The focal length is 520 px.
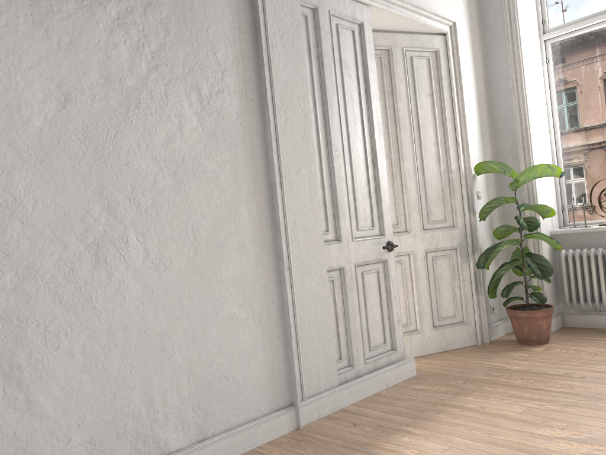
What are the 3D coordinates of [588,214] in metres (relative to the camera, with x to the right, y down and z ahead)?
(2.78, -0.17, 5.12)

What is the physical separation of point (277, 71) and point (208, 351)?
172 centimetres

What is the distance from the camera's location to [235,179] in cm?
296

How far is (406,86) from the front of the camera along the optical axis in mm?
4564

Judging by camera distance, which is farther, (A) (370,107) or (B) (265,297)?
(A) (370,107)

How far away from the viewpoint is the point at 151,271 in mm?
2556

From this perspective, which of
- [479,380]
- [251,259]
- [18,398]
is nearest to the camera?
[18,398]

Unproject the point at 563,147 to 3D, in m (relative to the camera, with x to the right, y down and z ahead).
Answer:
(2.60, -0.84, 5.24)

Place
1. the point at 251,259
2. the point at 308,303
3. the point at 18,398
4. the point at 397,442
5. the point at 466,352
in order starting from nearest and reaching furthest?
1. the point at 18,398
2. the point at 397,442
3. the point at 251,259
4. the point at 308,303
5. the point at 466,352

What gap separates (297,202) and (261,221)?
0.32 metres

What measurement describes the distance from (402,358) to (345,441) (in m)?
1.22

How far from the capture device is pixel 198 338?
2.71 meters

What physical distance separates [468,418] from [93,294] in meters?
2.14

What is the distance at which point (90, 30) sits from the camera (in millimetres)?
2440

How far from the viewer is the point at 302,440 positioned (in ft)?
9.55

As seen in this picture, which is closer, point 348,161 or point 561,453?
point 561,453

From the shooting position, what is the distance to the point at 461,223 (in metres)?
4.71

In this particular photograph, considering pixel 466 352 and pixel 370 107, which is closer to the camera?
pixel 370 107

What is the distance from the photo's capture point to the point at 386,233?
154 inches

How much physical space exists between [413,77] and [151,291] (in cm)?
315

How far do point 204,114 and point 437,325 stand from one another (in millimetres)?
2847

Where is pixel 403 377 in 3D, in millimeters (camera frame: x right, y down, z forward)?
(736, 1067, 3850)

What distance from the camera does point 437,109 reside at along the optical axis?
4.69 metres
